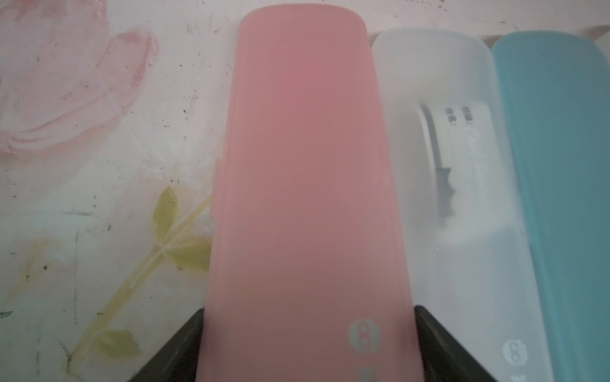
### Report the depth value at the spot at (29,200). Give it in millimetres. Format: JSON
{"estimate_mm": 131}

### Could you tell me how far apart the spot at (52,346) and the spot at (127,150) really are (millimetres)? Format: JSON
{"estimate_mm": 93}

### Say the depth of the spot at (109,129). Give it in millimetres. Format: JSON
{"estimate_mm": 141}

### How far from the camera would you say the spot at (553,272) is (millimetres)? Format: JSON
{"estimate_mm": 121}

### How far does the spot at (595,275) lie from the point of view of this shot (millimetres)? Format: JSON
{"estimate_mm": 121}

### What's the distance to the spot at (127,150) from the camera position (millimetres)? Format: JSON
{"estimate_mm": 139}

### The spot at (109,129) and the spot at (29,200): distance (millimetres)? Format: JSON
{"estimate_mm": 50}

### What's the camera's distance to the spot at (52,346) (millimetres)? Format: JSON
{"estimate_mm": 118}

